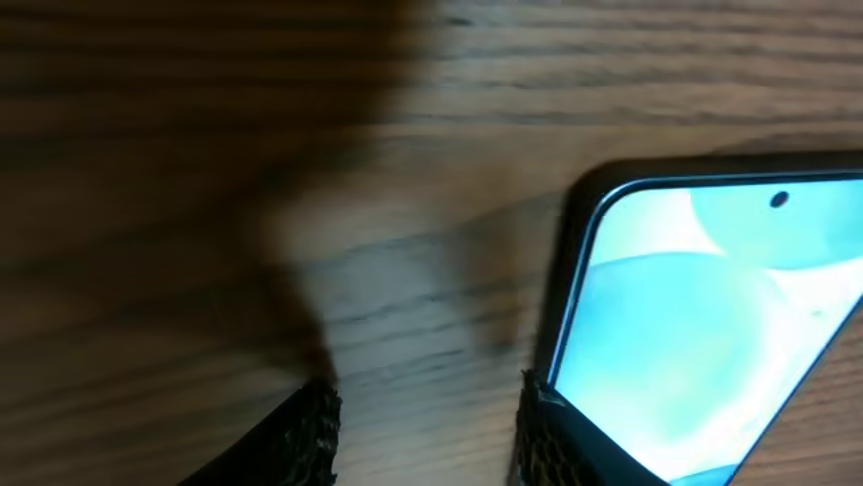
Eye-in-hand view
### Do you need to move left to be aligned with the phone located at x=705, y=289?
no

### Along the gripper's pointing direction, how far is the fingertip plane from the phone located at x=705, y=289? Give it in centimetres.
1.2 cm from the fingertips.

### The phone located at x=705, y=289: does the gripper go up or down in its camera picture to point straight at it?
Up.

